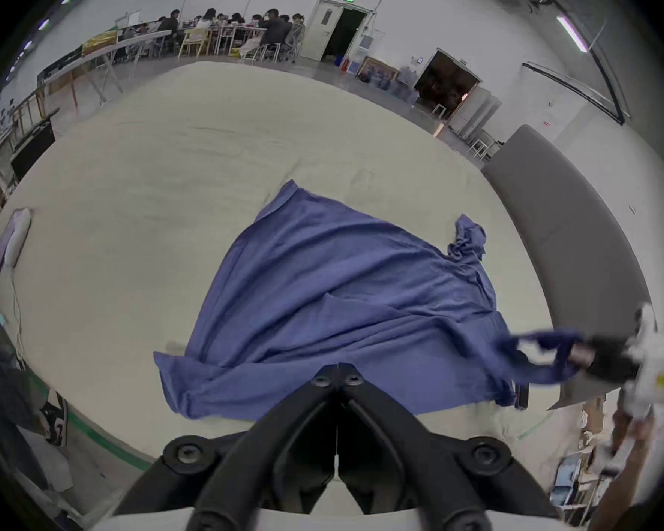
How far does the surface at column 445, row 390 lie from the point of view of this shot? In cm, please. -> 25.7 centimeters
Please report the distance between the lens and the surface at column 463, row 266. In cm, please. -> 40.0 centimeters
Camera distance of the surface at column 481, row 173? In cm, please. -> 111.1 centimeters
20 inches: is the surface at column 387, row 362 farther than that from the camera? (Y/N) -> N
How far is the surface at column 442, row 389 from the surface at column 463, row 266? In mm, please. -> 261 millimeters
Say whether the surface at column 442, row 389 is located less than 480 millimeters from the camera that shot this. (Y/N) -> Y
